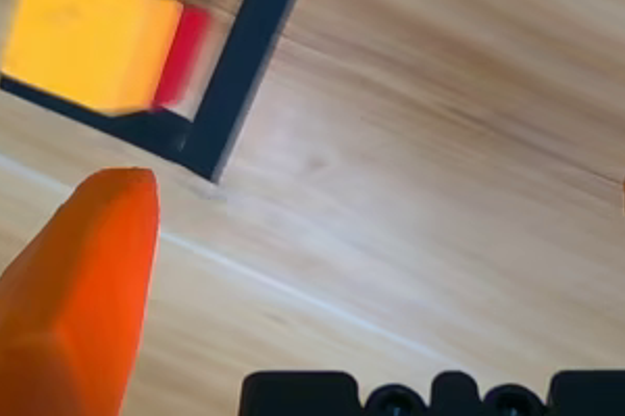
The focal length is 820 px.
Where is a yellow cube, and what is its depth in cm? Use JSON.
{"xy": [92, 36], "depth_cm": 25.5}
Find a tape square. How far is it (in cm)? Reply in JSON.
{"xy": [257, 30], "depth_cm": 33.2}
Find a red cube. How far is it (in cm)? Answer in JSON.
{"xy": [186, 57], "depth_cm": 31.8}
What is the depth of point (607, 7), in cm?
32.1
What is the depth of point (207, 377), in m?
0.35
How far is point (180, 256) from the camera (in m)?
0.35
